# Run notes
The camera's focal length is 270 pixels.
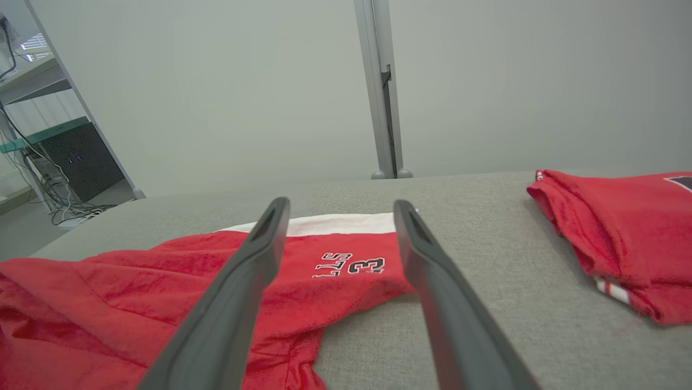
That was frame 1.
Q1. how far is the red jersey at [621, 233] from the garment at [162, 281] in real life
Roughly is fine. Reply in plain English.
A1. It's about 38 centimeters.

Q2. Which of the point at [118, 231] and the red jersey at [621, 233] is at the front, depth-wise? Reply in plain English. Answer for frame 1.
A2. The closer one is the red jersey at [621, 233].

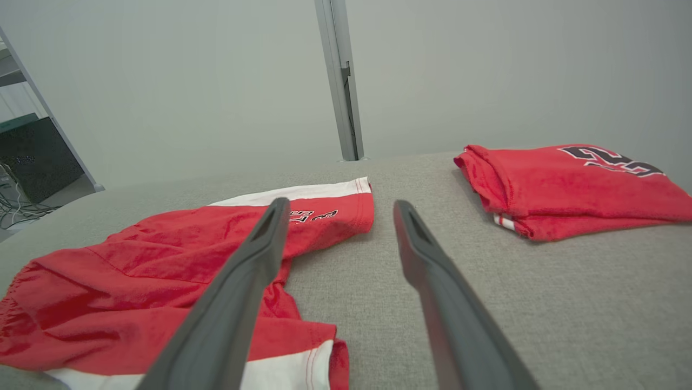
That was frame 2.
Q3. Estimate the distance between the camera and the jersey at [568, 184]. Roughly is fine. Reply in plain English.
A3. It's 27 centimeters away.

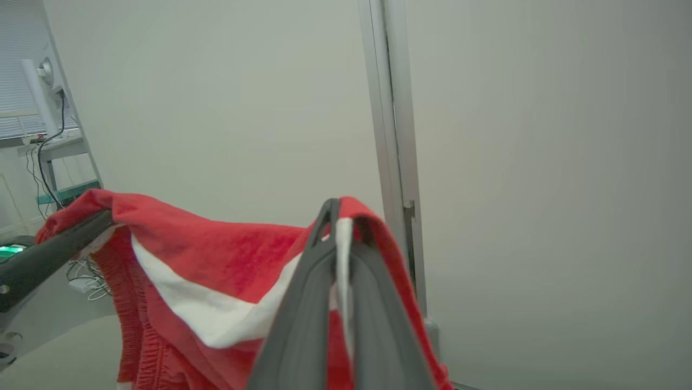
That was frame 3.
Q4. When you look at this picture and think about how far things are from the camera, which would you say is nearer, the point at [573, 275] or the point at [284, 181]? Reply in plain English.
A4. It's the point at [573, 275].

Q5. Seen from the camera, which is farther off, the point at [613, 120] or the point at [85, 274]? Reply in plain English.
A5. The more distant is the point at [85, 274].

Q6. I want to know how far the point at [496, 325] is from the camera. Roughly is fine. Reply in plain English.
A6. I'd estimate 51 centimeters.

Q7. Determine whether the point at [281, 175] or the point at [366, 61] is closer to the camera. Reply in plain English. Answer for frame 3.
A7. I'd say the point at [366, 61].

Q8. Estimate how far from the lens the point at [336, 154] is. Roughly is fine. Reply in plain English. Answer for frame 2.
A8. Its depth is about 80 centimeters.

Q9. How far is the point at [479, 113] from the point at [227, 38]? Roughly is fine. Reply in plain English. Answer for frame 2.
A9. Approximately 68 centimeters.

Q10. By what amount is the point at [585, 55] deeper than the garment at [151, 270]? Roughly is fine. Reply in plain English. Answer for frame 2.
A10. Just about 34 centimeters.

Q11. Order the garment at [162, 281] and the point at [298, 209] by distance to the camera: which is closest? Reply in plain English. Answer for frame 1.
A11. I'd say the garment at [162, 281].

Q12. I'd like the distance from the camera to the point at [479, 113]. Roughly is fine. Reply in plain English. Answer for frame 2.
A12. 68 centimeters, roughly.

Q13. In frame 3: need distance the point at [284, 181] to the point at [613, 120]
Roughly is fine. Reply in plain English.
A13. I'd say 57 centimeters.

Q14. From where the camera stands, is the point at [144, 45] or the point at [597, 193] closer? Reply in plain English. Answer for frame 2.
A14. Closer: the point at [597, 193]

